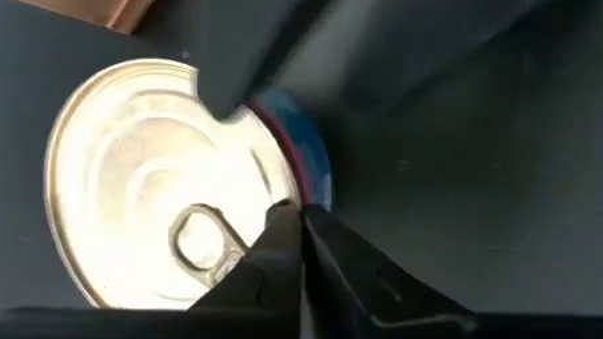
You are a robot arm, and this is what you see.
distance camera to the point at (68, 158) (cm): 11.7
depth reading for the point at (294, 228) (cm): 9.0
distance from the point at (68, 158) to the point at (294, 228) (cm): 7.1
the point at (602, 75) depth (from camera) (cm): 16.5
the point at (358, 200) depth (from camera) (cm): 18.7
depth of the point at (51, 256) (cm): 22.3
